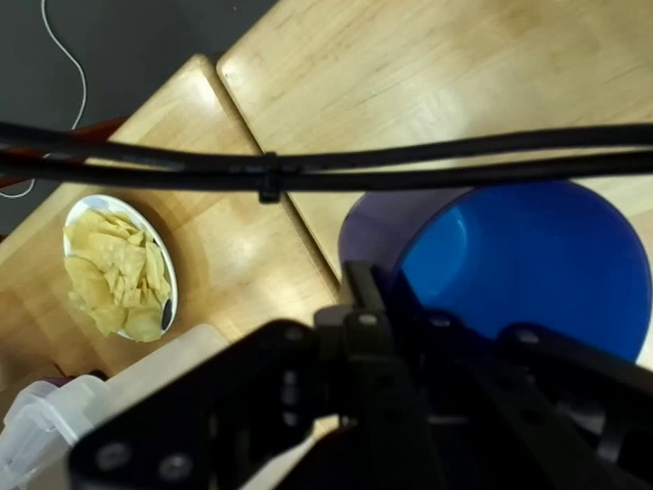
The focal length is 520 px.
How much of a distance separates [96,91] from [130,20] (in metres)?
0.300

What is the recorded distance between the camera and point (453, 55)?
0.939 feet

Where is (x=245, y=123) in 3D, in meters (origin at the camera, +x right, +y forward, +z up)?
(-0.058, 0.367, 0.087)

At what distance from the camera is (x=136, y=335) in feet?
1.477

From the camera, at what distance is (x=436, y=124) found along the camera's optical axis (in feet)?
0.996

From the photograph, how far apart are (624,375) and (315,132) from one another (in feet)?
0.848

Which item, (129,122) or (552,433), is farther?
(129,122)

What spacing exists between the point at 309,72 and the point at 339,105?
0.029m

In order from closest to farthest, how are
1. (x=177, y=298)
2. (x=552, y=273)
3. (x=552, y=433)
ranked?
(x=552, y=433) < (x=552, y=273) < (x=177, y=298)

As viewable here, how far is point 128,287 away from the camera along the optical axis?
436 mm

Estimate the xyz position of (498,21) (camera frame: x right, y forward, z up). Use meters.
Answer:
(0.087, 0.271, 0.113)

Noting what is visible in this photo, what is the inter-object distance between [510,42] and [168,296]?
314 millimetres

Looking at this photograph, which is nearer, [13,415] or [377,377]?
[377,377]

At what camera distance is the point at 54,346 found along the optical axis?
587 millimetres

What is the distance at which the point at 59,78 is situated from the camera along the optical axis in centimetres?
181.4

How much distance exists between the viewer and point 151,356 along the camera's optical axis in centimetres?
38.4

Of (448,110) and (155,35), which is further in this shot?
(155,35)

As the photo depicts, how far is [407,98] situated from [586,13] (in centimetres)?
9.4

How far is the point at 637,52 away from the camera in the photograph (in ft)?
0.824

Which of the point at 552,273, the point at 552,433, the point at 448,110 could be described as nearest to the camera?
the point at 552,433

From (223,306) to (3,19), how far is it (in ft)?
6.642

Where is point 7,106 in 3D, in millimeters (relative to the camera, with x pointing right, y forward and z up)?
(-1300, 2012, 565)

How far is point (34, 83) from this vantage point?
1886 millimetres
